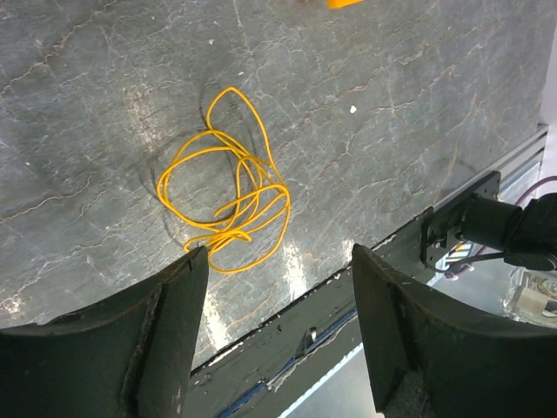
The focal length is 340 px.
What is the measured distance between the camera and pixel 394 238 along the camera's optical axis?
38.7 cm

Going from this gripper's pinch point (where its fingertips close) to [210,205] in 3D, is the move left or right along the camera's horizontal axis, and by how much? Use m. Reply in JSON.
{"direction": "left", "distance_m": 0.047}

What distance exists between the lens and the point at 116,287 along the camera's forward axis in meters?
0.205

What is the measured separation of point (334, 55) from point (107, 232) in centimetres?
20.3

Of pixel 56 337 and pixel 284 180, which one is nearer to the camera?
pixel 56 337

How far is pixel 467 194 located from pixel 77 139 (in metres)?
0.457

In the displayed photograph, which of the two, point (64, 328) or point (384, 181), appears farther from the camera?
point (384, 181)

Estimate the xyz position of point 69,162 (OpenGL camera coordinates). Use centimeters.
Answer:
(-10.9, 2.4, -17.2)

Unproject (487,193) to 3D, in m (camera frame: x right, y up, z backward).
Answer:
(0.299, 0.024, -0.497)

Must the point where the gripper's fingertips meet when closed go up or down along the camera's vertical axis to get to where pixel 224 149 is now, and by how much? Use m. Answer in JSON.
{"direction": "up", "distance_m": 0.057}

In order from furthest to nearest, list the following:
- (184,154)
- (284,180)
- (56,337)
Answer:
(284,180), (184,154), (56,337)

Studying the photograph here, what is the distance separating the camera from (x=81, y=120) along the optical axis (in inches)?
6.69

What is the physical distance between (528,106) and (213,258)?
22.11 inches

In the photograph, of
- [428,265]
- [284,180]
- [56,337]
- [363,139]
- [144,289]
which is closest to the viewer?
[56,337]

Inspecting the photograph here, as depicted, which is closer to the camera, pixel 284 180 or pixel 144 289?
pixel 144 289

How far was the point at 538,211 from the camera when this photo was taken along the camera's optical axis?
1.288 ft

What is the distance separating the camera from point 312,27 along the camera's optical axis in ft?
0.787

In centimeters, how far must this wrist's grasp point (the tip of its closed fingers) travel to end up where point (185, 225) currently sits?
9.6

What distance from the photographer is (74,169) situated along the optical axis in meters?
0.174

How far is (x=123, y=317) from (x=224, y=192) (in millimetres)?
163

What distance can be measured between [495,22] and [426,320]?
1.518 ft

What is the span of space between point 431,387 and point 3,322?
20.3 cm

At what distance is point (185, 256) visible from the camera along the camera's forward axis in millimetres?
129

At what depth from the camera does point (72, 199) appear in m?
0.177

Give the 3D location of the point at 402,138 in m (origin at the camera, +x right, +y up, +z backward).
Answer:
(0.120, 0.072, -0.346)

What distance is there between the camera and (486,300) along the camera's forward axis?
67.3cm

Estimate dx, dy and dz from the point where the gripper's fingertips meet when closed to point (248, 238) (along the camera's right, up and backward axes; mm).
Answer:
(-24, -1, -104)
